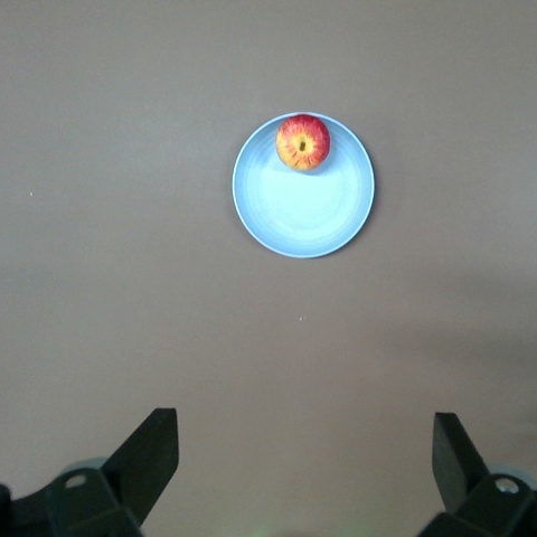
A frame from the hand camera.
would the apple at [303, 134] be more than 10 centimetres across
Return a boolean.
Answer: False
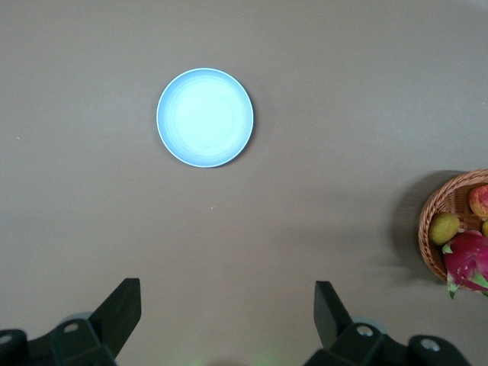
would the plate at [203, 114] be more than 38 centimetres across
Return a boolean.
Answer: False
